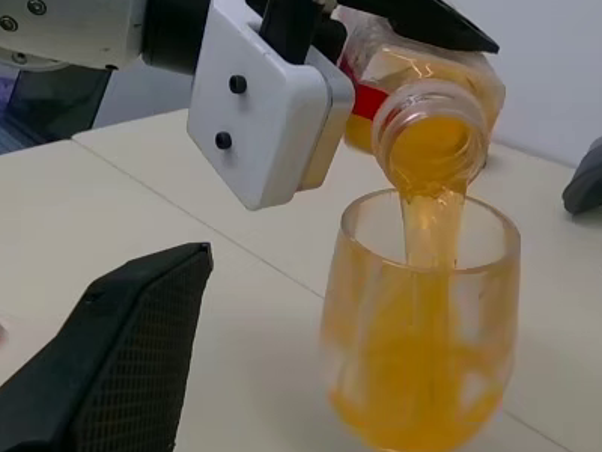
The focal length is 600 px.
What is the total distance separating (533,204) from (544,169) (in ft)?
0.307

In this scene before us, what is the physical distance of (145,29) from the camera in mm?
215

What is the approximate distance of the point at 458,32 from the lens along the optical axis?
0.224 metres

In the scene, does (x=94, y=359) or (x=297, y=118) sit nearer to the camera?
(x=94, y=359)

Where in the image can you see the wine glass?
(419, 342)

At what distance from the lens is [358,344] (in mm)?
200

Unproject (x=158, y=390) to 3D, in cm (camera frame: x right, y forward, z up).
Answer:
(-1.8, 8.0, -2.1)

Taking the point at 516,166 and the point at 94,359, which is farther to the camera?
the point at 516,166

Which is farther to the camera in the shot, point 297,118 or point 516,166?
point 516,166

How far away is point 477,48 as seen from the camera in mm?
230

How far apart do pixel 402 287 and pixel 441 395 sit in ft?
0.149

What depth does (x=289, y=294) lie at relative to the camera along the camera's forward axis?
448 mm

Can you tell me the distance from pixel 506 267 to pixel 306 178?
0.238 ft

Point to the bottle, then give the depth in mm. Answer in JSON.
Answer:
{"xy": [407, 92], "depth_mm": 198}

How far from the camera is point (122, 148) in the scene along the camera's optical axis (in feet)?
2.311

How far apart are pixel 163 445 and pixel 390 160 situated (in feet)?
0.454

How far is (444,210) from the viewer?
0.661ft

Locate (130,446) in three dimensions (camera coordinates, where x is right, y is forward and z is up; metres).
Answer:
(-0.019, 0.071, -0.025)

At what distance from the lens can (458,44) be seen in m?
0.227

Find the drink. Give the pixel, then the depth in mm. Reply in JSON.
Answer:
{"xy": [407, 228], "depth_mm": 205}
